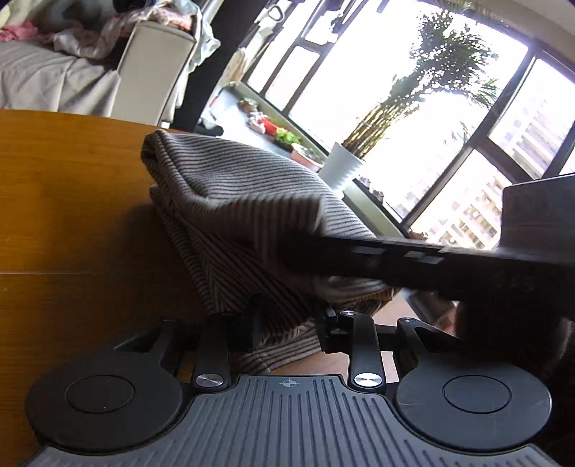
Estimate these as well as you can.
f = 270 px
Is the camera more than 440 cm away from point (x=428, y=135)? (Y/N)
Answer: N.
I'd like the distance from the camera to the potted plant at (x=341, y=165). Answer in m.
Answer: About 1.976 m from the camera.
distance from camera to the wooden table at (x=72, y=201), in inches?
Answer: It's about 6.6 in away.
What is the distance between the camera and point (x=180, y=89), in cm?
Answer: Depth: 96.5 cm.
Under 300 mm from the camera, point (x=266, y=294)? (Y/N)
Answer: Y.
